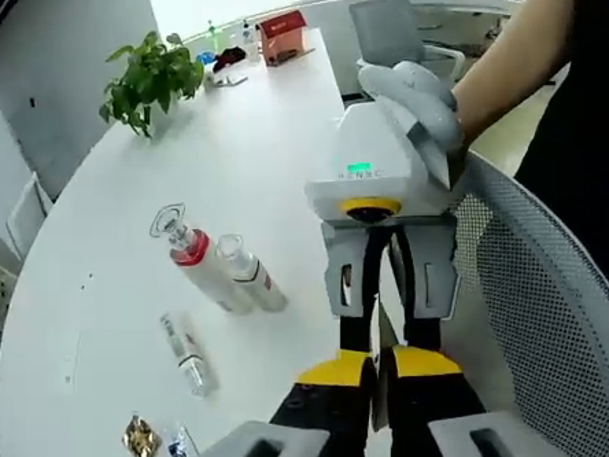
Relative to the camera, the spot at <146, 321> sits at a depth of 15.5 in.
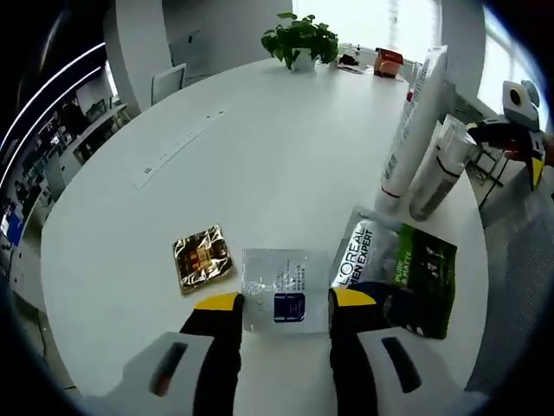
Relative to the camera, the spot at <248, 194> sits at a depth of 8.8 in.
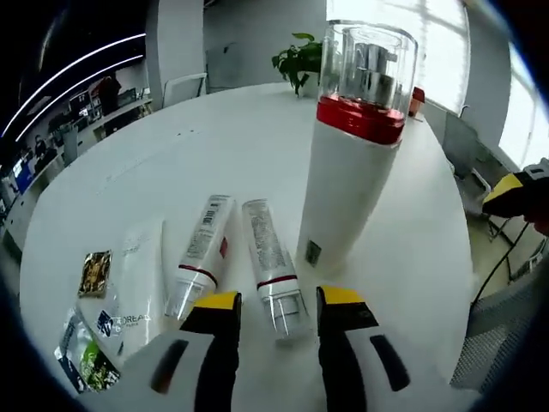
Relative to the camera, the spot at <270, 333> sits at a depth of 4.3 in.
